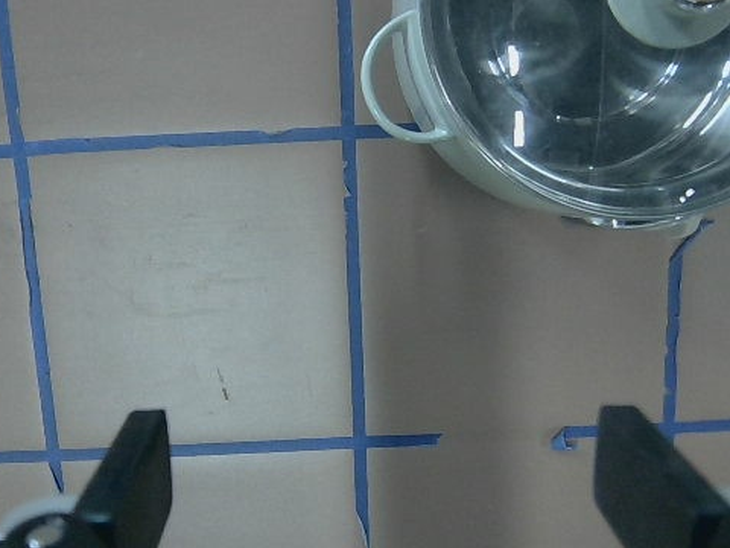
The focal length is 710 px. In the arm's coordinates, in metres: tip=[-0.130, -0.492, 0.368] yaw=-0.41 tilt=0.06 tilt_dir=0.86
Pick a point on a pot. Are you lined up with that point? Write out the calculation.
Pot: pixel (596, 49)
Going straight down, the gripper lands at: (348, 233)
Error right in the picture ~ 0.161 m
Error up in the picture ~ 0.123 m
Picture right, in the arm's axes = (cos(yaw), sin(yaw)) = (cos(-0.41), sin(-0.41)) = (0.917, -0.399)
Picture up, in the arm's axes = (-sin(yaw), cos(yaw)) = (0.399, 0.917)
Move = error right * picture right + error up * picture up = 0.161 * (0.917, -0.399) + 0.123 * (0.399, 0.917) = (0.197, 0.049) m
Goal = tip + move = (-0.130, -0.492) + (0.197, 0.049) = (0.067, -0.443) m
Length of the move = sqrt(0.197**2 + 0.049**2) = 0.203 m
Lined up (within 0.02 m)? 0.203 >= 0.02, so no
